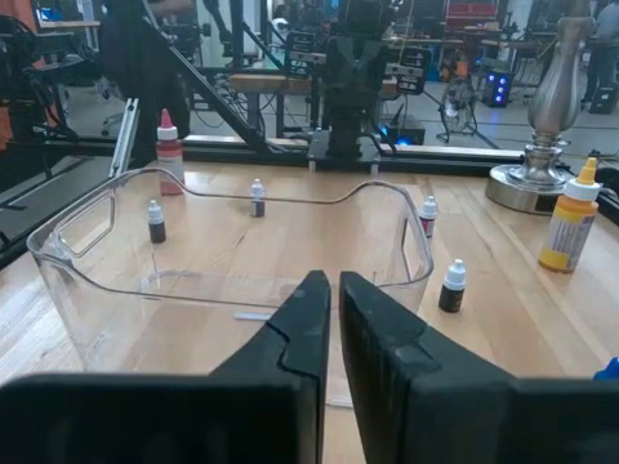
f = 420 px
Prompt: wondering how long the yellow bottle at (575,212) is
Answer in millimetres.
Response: 116 mm

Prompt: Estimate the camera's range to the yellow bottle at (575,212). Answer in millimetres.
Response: 408 mm

